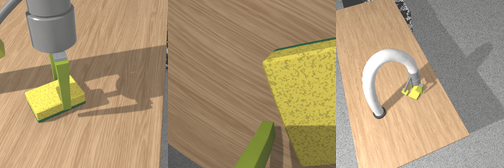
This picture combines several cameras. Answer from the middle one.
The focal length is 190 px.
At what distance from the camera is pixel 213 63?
6.94 inches

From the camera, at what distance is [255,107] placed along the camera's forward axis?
0.179m

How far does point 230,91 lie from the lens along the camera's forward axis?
18.2 centimetres

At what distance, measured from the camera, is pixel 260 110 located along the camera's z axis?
17.8 cm

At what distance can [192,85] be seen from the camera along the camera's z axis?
20.0 centimetres

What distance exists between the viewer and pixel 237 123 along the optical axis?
0.198 meters

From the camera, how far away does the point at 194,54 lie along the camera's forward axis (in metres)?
0.181
